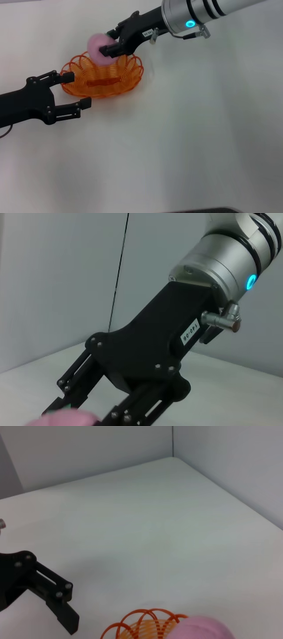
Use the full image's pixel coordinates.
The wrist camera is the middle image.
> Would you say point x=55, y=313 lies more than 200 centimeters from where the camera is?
No
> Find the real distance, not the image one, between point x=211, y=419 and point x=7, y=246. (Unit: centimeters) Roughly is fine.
39 centimeters
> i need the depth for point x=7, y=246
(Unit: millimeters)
574 millimeters
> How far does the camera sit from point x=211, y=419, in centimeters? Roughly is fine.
62 centimeters
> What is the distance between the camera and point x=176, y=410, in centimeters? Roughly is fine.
63 centimeters
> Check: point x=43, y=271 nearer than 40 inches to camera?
Yes
